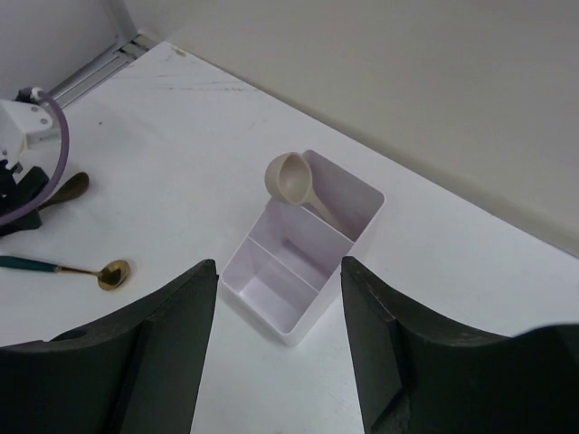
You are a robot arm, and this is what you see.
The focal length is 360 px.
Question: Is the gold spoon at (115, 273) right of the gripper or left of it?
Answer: left

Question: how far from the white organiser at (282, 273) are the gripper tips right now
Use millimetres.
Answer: 218

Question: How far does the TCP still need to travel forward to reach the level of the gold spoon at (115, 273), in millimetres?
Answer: 153

